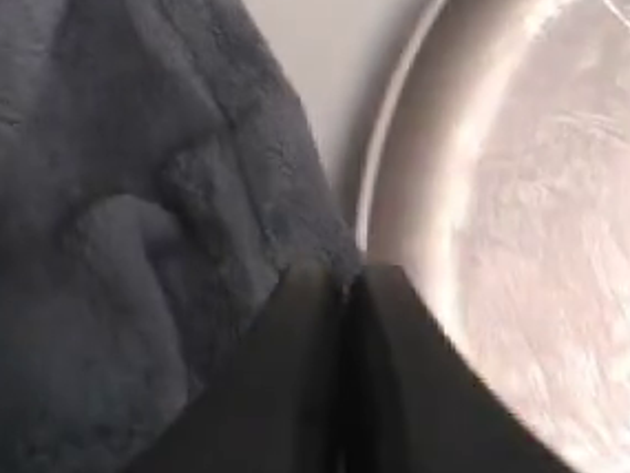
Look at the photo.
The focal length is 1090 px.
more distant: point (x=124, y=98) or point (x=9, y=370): point (x=124, y=98)
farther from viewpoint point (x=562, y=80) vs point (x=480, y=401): point (x=562, y=80)
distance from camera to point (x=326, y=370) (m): 0.09
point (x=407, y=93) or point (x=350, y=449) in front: point (x=350, y=449)
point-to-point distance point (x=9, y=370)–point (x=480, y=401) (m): 0.13
